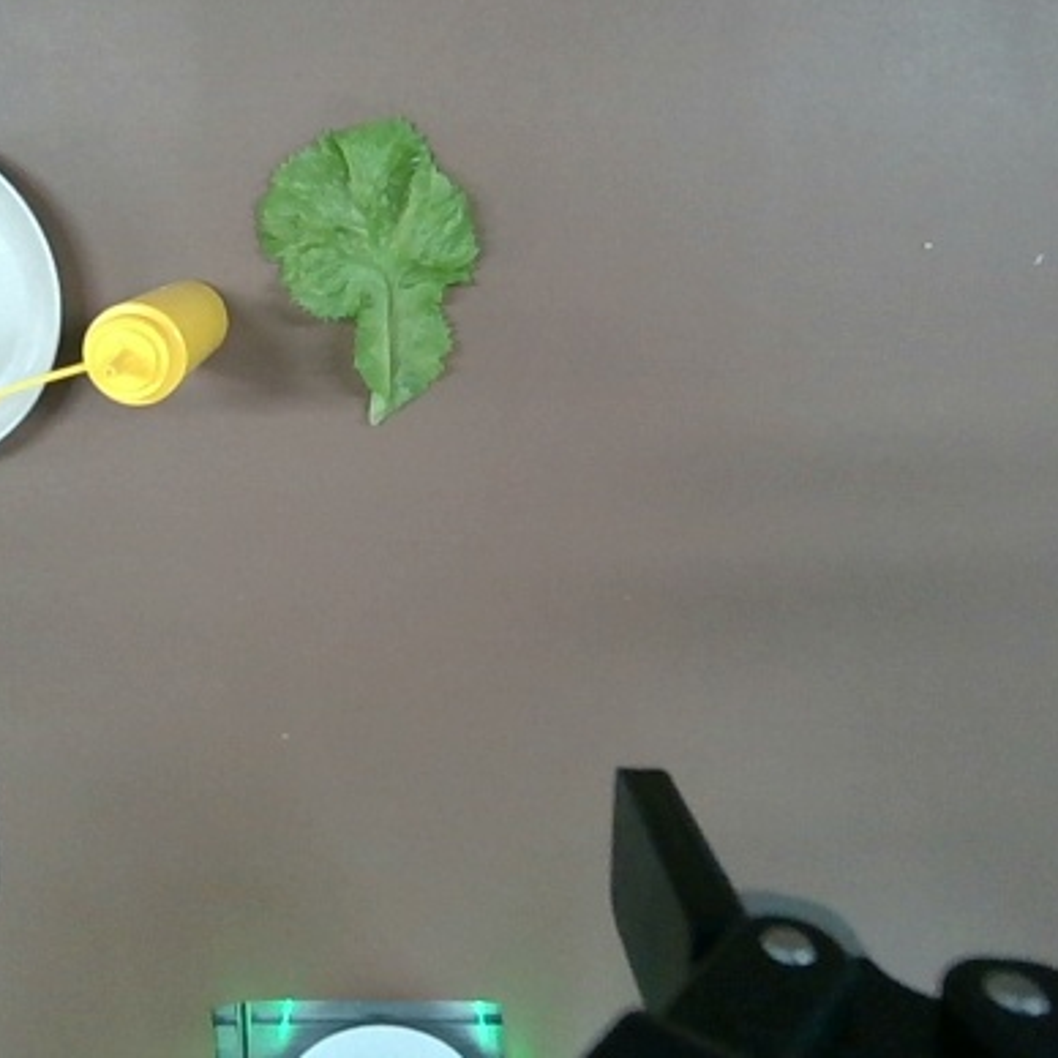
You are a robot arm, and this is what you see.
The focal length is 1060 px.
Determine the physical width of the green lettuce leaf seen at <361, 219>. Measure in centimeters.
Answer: 10.9 centimetres
